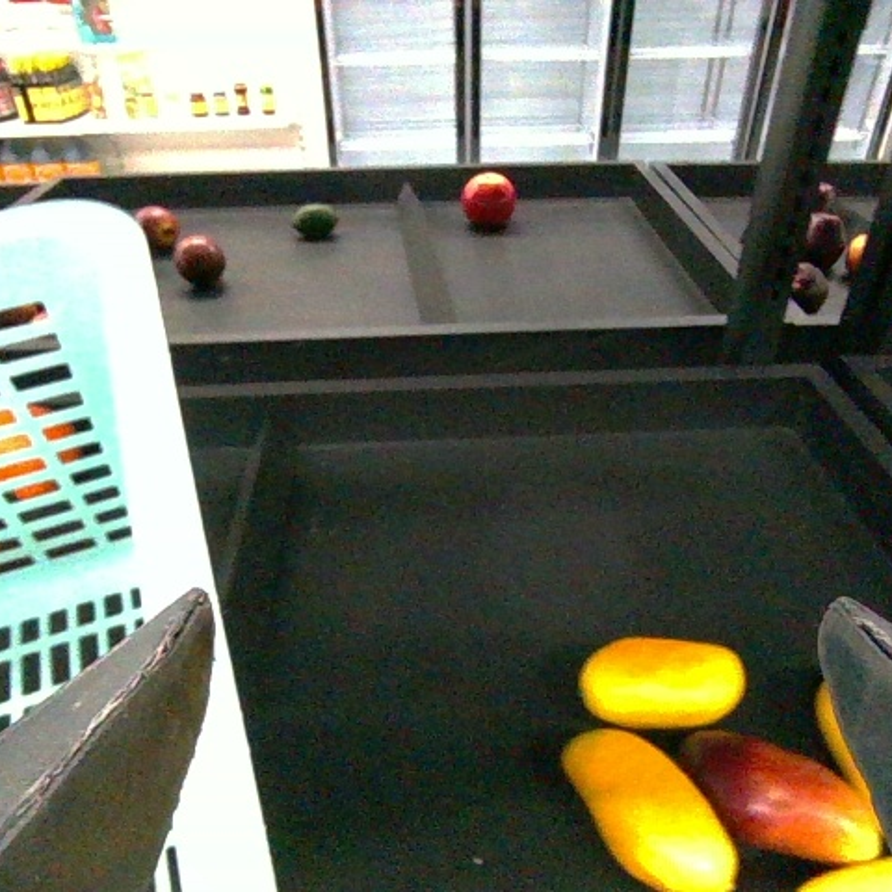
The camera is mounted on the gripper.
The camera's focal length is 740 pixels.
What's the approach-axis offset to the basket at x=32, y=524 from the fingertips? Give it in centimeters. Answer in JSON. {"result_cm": 21.1}
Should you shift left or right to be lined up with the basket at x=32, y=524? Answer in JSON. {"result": "left"}
